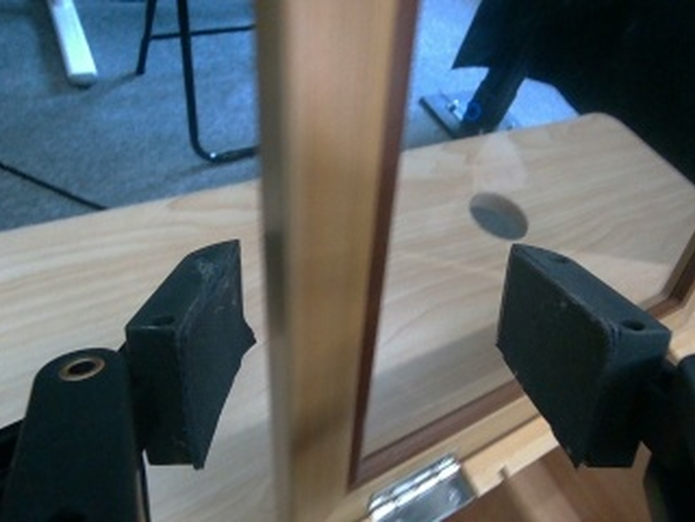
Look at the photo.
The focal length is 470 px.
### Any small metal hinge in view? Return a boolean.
True

